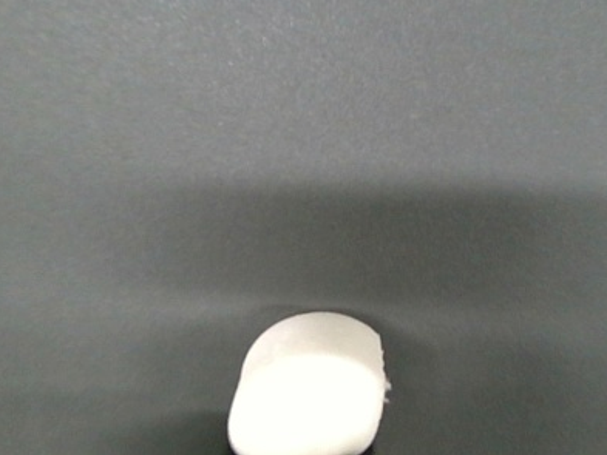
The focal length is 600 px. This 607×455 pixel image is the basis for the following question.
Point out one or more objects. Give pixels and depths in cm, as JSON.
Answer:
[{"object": "bun", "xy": [308, 404], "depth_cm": 12.4}]

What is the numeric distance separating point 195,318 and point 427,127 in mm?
79

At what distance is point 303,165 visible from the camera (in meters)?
0.154

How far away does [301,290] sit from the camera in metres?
0.160

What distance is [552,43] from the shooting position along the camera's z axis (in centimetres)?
14.6

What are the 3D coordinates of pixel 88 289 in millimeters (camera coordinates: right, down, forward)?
(-56, 16, 162)

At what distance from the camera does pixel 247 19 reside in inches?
5.77

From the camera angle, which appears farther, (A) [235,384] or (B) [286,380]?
(A) [235,384]

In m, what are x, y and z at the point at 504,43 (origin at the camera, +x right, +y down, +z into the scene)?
(0.050, -0.046, 0.146)

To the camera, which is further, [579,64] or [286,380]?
[579,64]

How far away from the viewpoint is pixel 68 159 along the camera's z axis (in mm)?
155

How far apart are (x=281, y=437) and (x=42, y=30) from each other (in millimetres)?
111

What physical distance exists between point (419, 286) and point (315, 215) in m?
0.034

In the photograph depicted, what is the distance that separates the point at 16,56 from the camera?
150mm

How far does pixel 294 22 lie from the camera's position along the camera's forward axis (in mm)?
146

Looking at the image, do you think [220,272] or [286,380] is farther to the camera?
[220,272]

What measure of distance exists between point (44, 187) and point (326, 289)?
77mm

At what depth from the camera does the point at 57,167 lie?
0.155m
